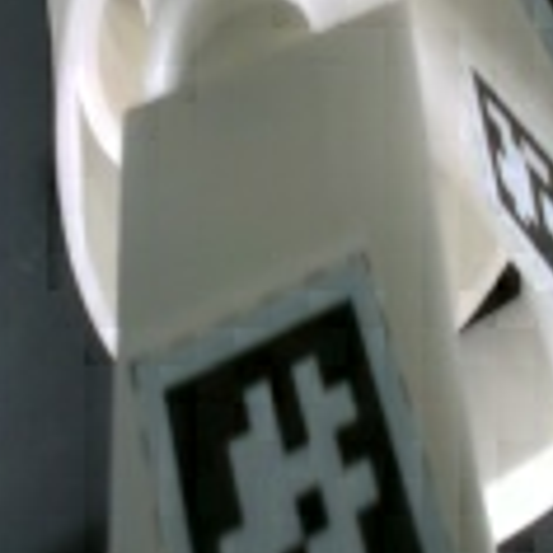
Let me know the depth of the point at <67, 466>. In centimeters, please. It's roughly 20.6cm from the lens.
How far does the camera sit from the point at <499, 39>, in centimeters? I'd estimate 10.2cm.
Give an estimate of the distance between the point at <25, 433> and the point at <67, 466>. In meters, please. Approximately 0.015m.
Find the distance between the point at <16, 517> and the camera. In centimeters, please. Looks like 20.9cm.
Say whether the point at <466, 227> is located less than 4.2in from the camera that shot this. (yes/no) no
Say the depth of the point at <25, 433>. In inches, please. About 7.7in.
